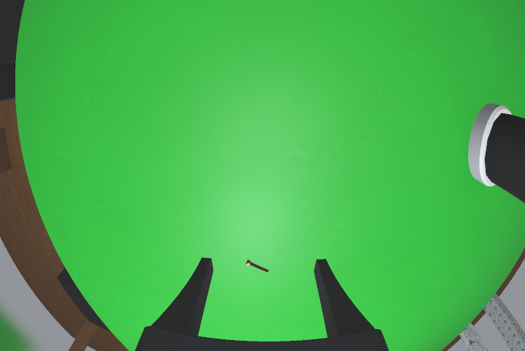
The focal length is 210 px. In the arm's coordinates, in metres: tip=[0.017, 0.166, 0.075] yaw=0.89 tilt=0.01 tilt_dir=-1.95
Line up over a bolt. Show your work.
Bolt: pixel (257, 266)
Going straight down, the gripper lands at: (264, 235)
Offset right in the image ≈ -0.007 m
Offset up in the image ≈ -0.035 m
Image right, in the arm's axes = (cos(yaw), sin(yaw)) = (cos(0.89), sin(0.89)) = (0.629, 0.777)
Image up, in the arm's axes = (-sin(yaw), cos(yaw)) = (-0.777, 0.629)
Move = offset right × image right + offset up × image up = -0.007 × (0.629, 0.777) + (-0.035) × (-0.777, 0.629) = (0.023, -0.027) m
Target = tip + move = (0.017, 0.166) + (0.023, -0.027) = (0.040, 0.139) m
Distance to move = √(0.023² + (-0.027)²) = 0.035 m
Lined up to begin with (within 0.02 m)? 0.035 ≥ 0.02, so no
